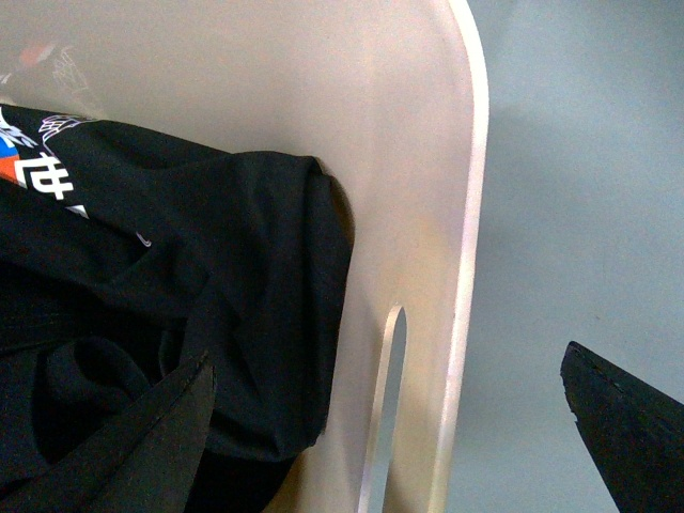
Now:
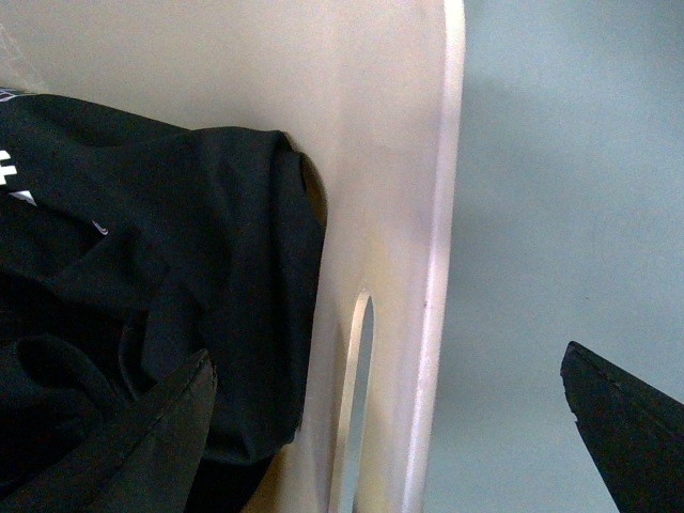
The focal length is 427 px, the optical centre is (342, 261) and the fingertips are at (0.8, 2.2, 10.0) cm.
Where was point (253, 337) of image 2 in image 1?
[285, 344]
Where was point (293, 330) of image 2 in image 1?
[321, 339]
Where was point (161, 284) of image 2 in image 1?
[201, 294]
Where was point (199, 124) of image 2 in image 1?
[239, 148]
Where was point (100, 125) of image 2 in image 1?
[152, 149]
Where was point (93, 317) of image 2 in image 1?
[136, 323]
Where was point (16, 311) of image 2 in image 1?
[70, 314]
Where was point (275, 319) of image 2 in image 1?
[304, 328]
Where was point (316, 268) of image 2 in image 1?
[343, 282]
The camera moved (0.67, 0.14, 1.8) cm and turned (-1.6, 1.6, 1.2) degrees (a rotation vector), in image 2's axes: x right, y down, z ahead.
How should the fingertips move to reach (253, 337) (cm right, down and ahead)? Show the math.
Match in image 1: (285, 344)
Lens distortion: small
Without the rotation = (285, 344) rotated by (1.6, -1.6, -1.2) degrees = (275, 333)
Disparity in x = 275 - 253 = 22 px
Pixels from centre = 275 - 342 = -67 px
Depth = (focal length * move right - pixels from centre * move ahead) / disparity = (427 * 0.67 - (-67) * 1.8) / 22 = (286.09 - (-120.6)) / 22 = 406.69 / 22 = 18.5 cm
Right of the camera = (x - centre x) * depth / focal length = (253 - 342) * 18.5 / 427 = -3.9 cm
Down from the camera = (y - centre y) * depth / focal length = (337 - 261) * 18.5 / 427 = 3.3 cm
Offset = (right, down, depth) - fingertips = (-3.9, 3.3, 18.5) - (0.8, 2.2, 10.0) = (-4.7, 1.1, 8.5) cm
Is that point where the fingertips would close? no
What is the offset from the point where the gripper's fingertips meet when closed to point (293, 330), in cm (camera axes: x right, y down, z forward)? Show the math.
Match in image 1: (321, 339)
Lens distortion: small
Without the rotation = (321, 339) rotated by (1.6, -1.6, -1.2) degrees = (311, 327)
Disparity in x = 311 - 293 = 18 px
Pixels from centre = 311 - 342 = -31 px
Depth = (focal length * move right - pixels from centre * move ahead) / disparity = (427 * 0.67 - (-31) * 1.8) / 18 = (286.09 - (-55.8)) / 18 = 341.89 / 18 = 19.0 cm
Right of the camera = (x - centre x) * depth / focal length = (293 - 342) * 19.0 / 427 = -2.2 cm
Down from the camera = (y - centre y) * depth / focal length = (330 - 261) * 19.0 / 427 = 3.1 cm
Offset = (right, down, depth) - fingertips = (-2.2, 3.1, 19.0) - (0.8, 2.2, 10.0) = (-3.0, 0.9, 9.0) cm
Is that point where the fingertips would close? no
